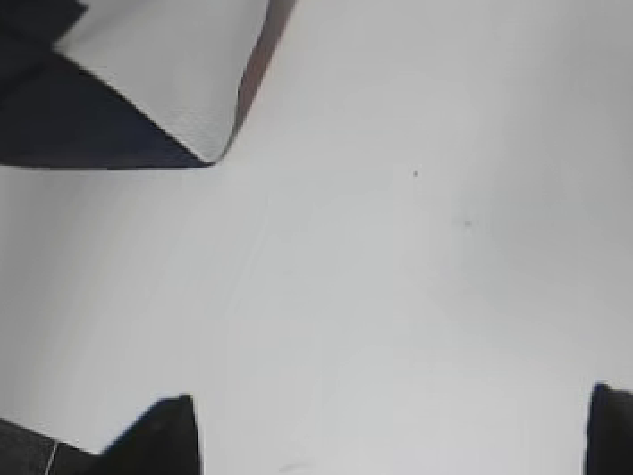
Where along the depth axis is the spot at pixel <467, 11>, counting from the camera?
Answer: 35.4 centimeters
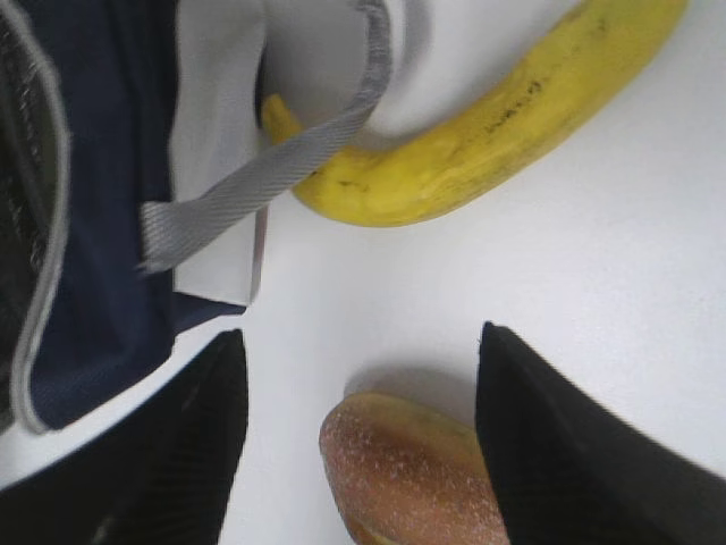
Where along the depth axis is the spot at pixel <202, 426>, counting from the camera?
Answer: 9.0 centimeters
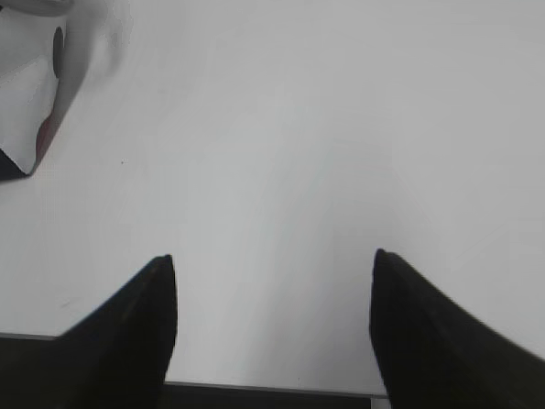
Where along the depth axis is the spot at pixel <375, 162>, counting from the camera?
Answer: 39.9 centimeters
